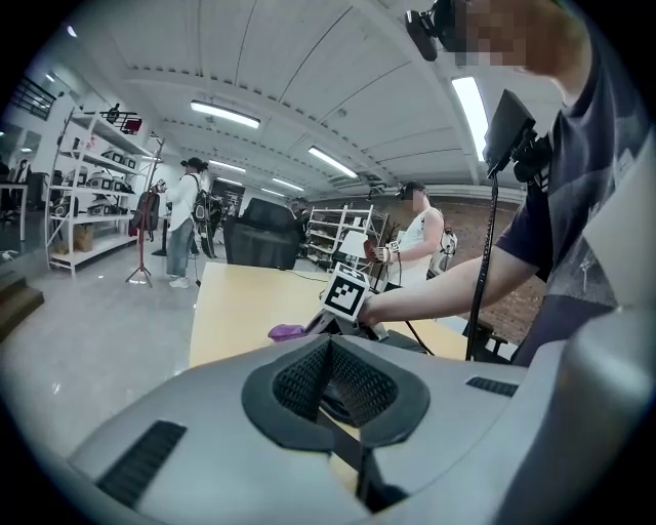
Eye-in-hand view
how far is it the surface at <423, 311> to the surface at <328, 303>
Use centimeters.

~16.8 centimeters

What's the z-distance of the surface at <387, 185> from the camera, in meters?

~3.541 meters

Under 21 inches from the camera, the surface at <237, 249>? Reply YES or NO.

NO

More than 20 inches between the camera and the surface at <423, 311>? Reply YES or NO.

NO

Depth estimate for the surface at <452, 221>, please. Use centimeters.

~252.1 centimeters

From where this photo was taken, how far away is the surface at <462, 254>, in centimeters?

~234.5 centimeters

